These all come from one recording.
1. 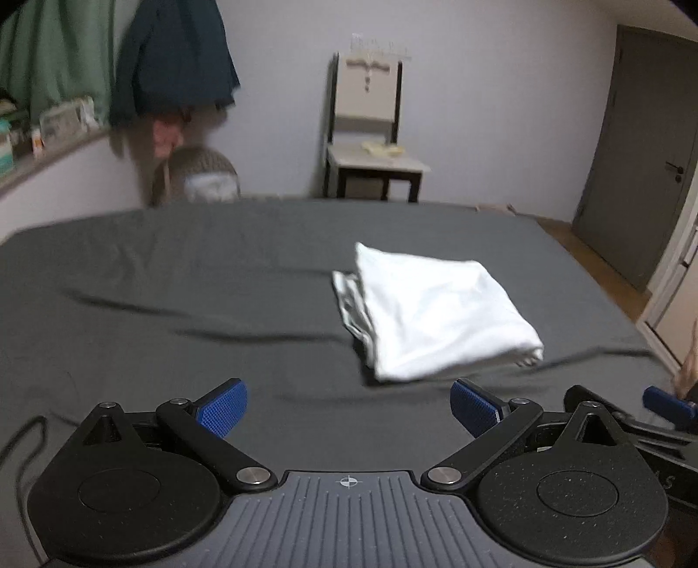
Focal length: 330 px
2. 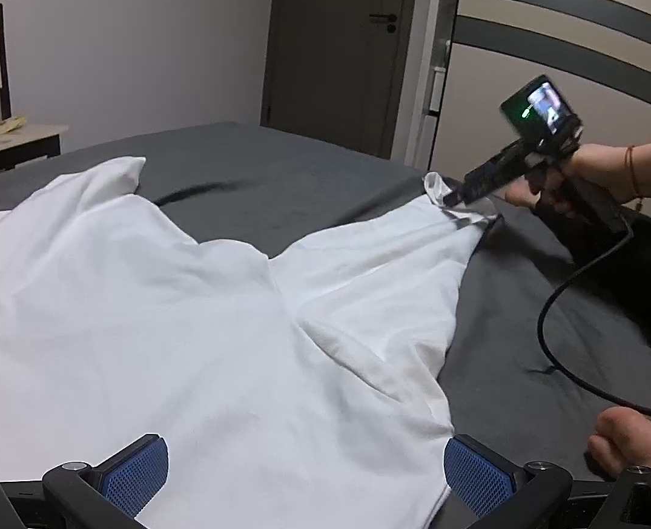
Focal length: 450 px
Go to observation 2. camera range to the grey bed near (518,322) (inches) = 14.2
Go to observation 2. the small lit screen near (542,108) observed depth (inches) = 14.2
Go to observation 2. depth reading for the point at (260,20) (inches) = 92.5
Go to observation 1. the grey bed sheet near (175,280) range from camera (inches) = 15.7
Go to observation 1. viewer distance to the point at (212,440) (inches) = 2.9
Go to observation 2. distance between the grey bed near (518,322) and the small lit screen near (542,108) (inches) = 7.7
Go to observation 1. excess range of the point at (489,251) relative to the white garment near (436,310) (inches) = 8.3
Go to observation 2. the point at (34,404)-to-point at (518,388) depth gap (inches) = 3.4
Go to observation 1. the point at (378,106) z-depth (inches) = 54.9
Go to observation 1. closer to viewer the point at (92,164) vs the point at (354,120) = point at (92,164)
